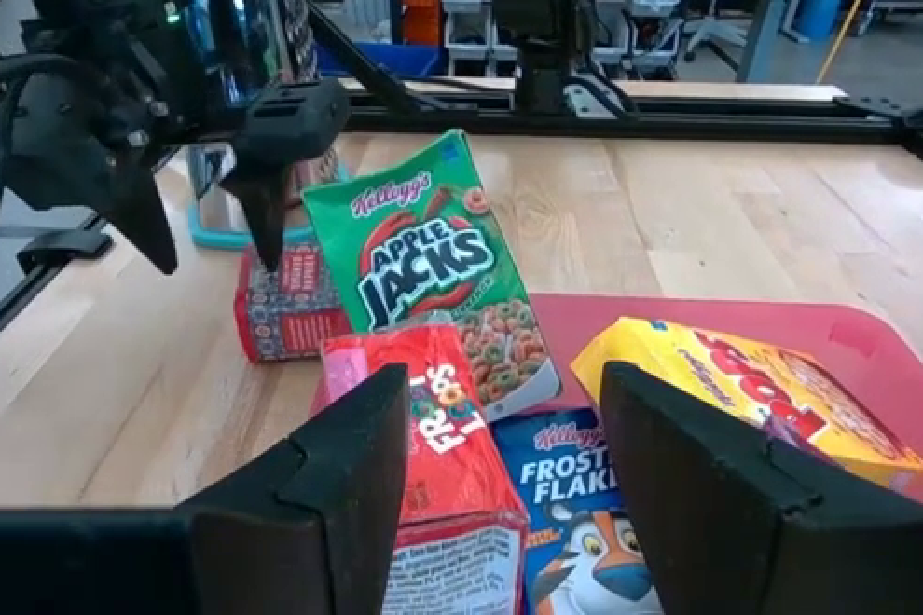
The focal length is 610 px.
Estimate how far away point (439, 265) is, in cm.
24.9
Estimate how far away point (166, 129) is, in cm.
27.3
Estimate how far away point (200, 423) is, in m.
0.310
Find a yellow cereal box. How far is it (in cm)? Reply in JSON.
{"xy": [761, 392], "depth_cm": 23.2}
